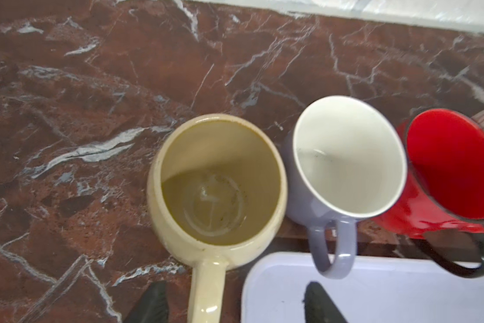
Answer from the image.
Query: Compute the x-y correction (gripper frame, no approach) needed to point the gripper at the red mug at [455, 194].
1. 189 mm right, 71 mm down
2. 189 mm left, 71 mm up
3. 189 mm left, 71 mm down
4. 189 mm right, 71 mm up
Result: 1
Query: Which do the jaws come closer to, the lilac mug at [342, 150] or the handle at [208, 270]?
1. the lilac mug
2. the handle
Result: 2
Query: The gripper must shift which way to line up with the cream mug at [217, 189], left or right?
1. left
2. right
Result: 1
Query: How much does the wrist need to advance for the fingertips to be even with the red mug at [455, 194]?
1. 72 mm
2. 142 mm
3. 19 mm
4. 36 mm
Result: 2
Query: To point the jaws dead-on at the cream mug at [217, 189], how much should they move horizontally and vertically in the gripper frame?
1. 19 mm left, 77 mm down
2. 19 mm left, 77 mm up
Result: 1
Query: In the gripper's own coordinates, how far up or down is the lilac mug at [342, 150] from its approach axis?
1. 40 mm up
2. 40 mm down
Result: 2
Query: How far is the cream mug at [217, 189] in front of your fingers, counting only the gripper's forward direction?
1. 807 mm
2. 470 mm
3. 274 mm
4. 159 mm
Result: 4
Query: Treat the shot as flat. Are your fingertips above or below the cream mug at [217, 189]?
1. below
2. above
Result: 1
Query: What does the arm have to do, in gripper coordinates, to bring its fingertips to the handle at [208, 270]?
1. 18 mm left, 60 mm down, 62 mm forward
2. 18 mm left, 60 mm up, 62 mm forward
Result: 1
